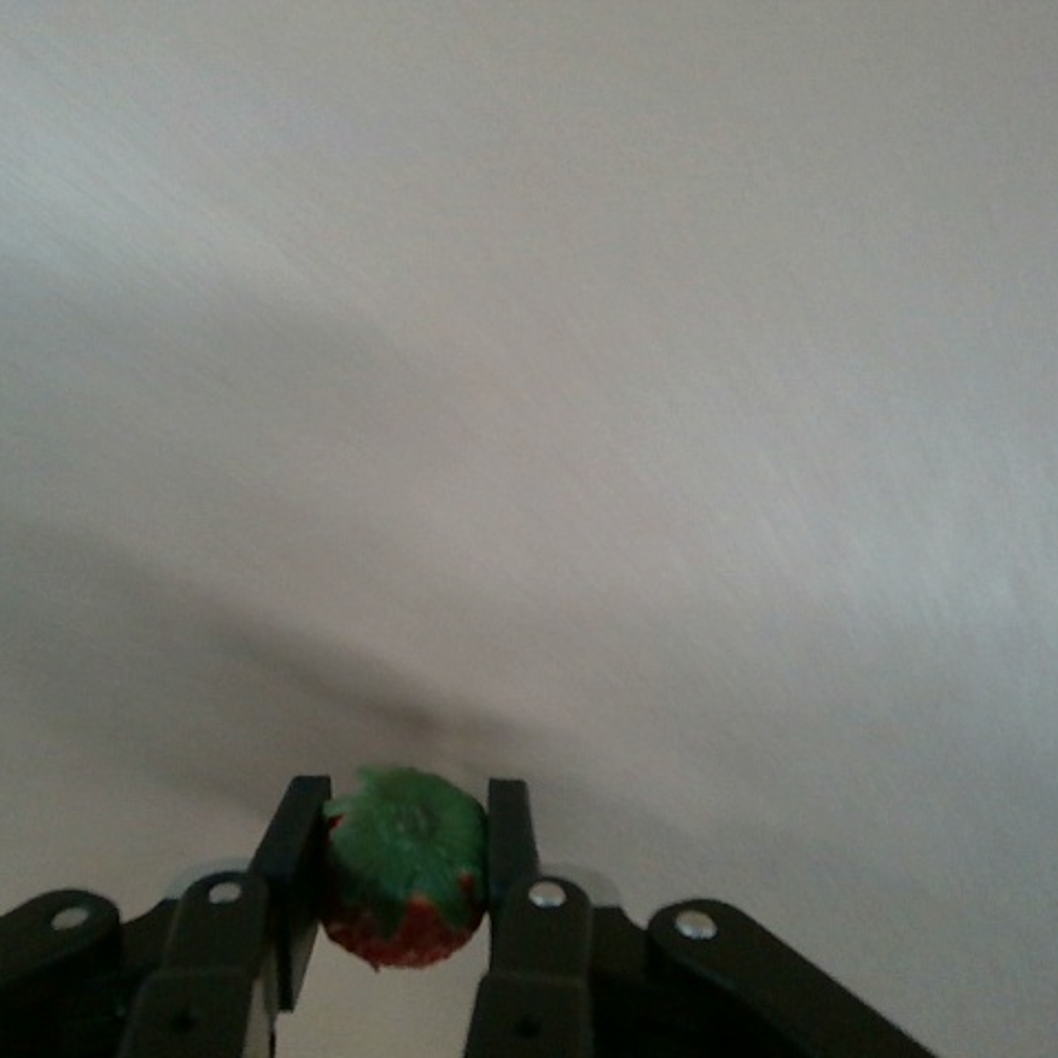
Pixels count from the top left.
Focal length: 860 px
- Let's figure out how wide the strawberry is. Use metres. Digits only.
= 0.027
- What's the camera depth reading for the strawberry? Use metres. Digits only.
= 0.129
